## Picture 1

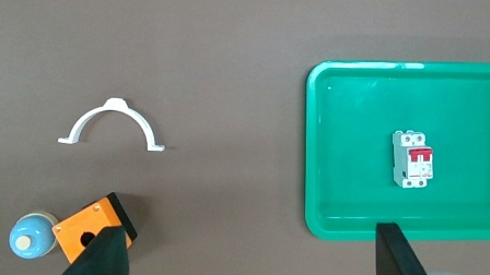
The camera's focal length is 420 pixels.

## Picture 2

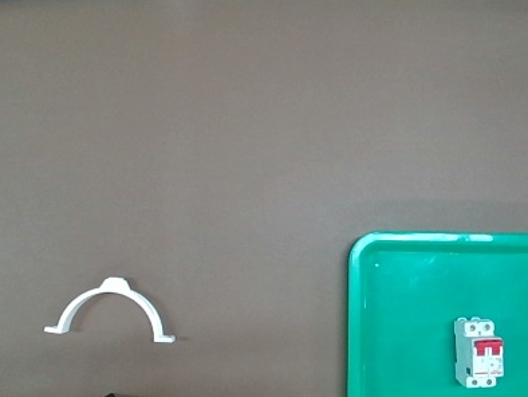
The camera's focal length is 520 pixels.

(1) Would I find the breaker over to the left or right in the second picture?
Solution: Right.
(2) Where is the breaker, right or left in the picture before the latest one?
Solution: Right.
